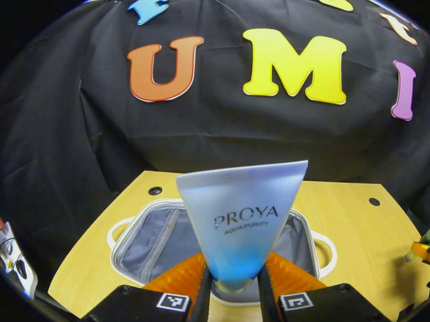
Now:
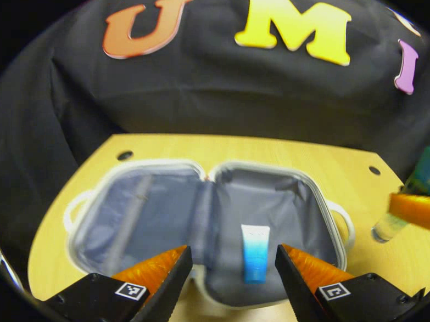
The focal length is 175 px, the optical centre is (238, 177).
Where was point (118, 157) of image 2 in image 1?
[150, 191]
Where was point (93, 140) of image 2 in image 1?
[126, 173]
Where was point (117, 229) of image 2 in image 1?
[151, 247]
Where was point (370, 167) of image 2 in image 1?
[370, 198]
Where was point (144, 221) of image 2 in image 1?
[172, 244]
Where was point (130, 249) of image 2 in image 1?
[160, 261]
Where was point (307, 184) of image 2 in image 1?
[300, 219]
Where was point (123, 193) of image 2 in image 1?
[156, 222]
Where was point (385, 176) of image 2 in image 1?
[385, 206]
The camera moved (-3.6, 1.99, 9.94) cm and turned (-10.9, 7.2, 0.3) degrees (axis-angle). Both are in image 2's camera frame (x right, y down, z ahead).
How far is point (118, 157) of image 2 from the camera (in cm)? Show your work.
Match in image 1: (150, 191)
Lens distortion: too large to triangulate
Depth by eye ≈ 43.3 cm
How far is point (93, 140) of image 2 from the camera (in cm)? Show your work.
Match in image 1: (126, 173)
Lens distortion: too large to triangulate
Depth by eye ≈ 52.7 cm
